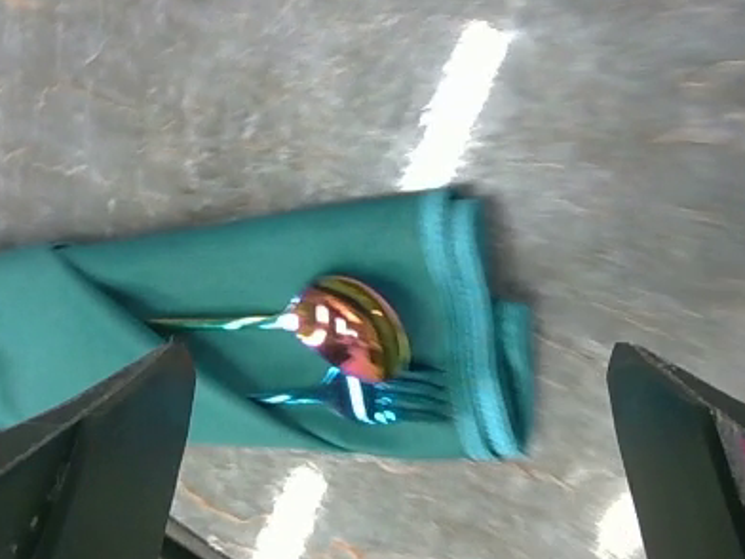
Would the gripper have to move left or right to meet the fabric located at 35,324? left
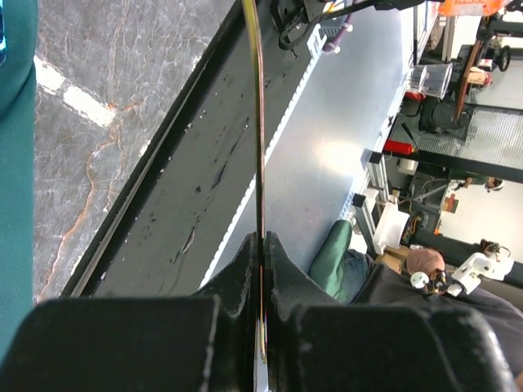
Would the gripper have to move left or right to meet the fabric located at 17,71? left
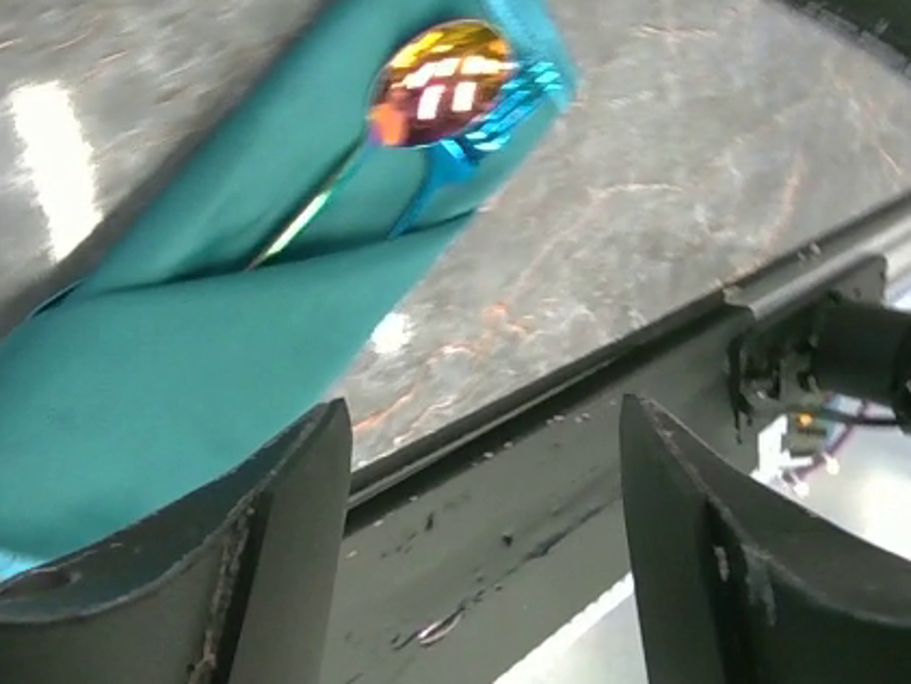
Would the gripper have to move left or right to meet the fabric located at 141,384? left
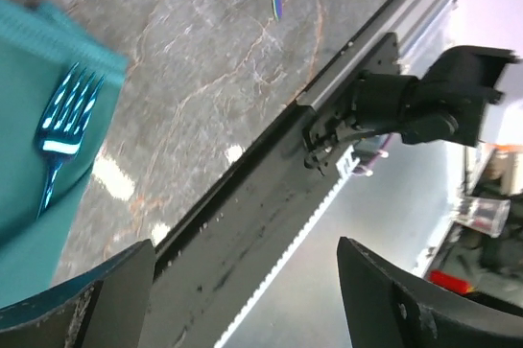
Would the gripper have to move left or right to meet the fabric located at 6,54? left
